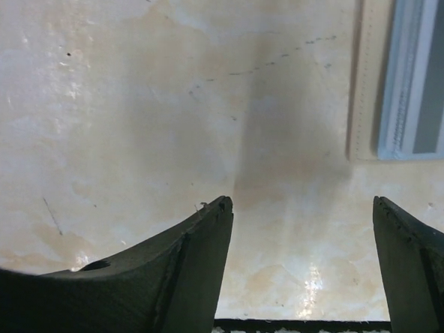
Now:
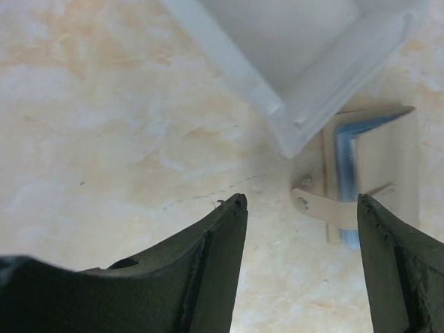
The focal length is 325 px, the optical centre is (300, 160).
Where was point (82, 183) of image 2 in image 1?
[69, 54]
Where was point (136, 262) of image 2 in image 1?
on the gripper
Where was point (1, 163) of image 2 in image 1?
out of view
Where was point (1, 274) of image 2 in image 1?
on the gripper
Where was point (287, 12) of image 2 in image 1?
out of view
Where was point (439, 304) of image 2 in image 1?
on the gripper
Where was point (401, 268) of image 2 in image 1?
on the gripper
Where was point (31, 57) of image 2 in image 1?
out of view
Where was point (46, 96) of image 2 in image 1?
out of view
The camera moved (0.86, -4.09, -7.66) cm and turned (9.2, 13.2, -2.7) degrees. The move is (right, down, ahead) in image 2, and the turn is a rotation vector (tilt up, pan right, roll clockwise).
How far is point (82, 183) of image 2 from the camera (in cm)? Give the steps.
Same point in image 1: (69, 54)
Lens distortion: small
Without the rotation = (69, 54) rotated by (-9.2, -13.2, 2.7) degrees = (-47, 78)
Parallax in x = -47 − 82 = -129 px
Pixels from centre = -47 − 300 = -347 px
Depth = (focal length × move right − pixels from centre × move ahead) ÷ parallax = (325 × 0.86 − (-347) × (-7.66)) ÷ (-129) = (279.5 − 2658.02) ÷ (-129) = -2378.52 ÷ (-129) = 18.4 cm
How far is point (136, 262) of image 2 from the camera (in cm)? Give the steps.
Same point in image 1: it moves with the camera, so can't triangulate
Estimated depth ≈ 7.4 cm
